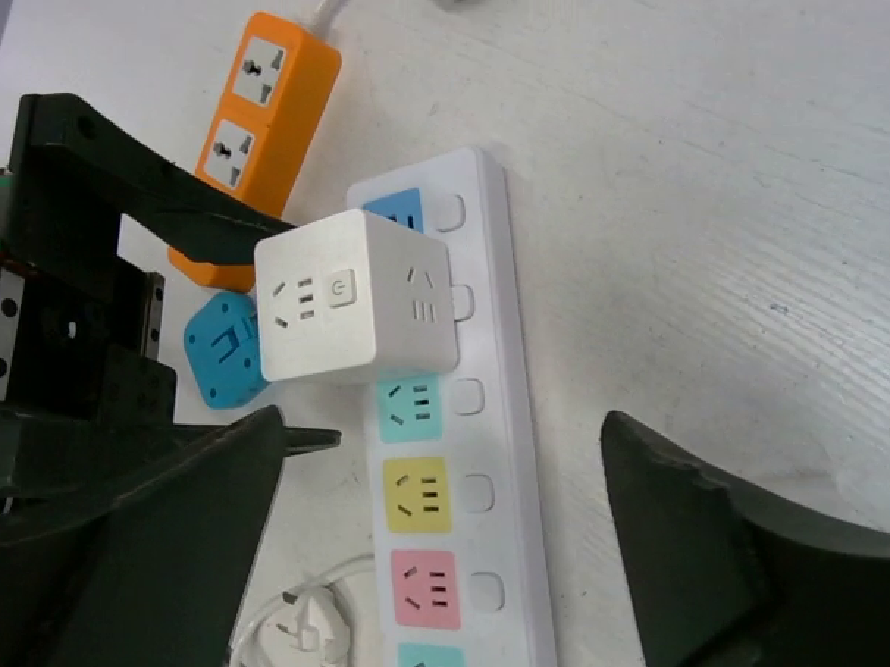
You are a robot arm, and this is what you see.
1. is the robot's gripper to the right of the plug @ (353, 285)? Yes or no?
yes
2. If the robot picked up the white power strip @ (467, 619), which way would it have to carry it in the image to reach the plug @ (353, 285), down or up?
up
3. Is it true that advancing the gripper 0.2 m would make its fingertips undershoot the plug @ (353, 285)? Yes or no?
no
